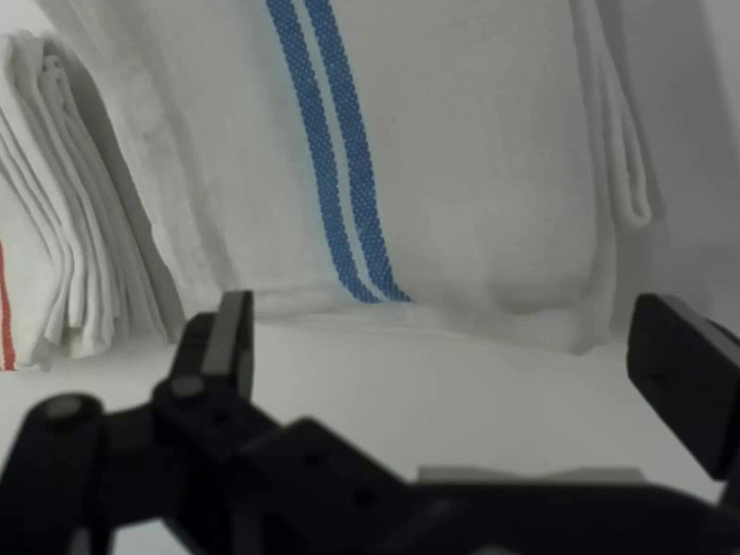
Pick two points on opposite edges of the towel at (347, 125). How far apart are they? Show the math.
Physical span ≈ 17.5 cm
Edge pixels: (115, 125), (637, 125)
Apparent span = 637 - 115 = 522 px
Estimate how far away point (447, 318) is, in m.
0.23
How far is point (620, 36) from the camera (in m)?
0.19
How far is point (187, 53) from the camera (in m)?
0.23
